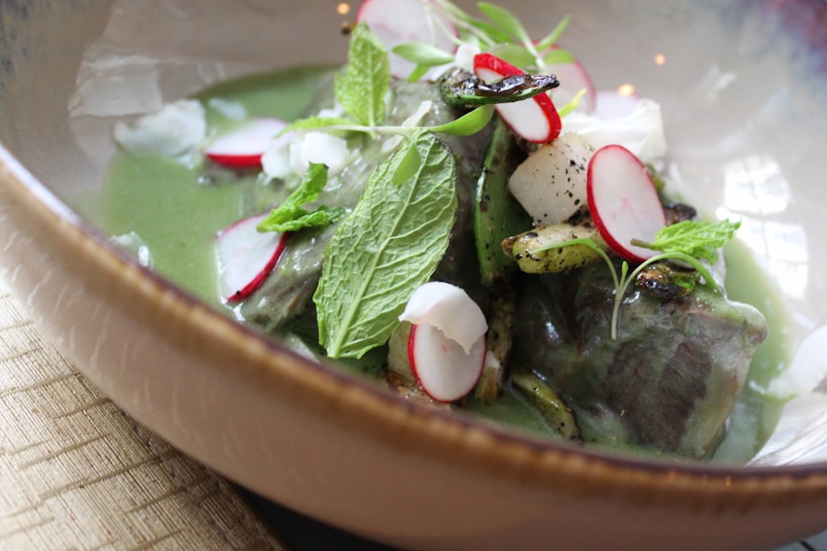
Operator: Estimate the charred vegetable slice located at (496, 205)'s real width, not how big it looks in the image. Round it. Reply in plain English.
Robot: 1 cm or so.
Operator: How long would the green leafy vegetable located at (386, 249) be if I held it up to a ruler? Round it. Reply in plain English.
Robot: Approximately 5 cm.
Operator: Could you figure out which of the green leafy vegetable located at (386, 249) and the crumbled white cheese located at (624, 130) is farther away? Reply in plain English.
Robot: I think the crumbled white cheese.
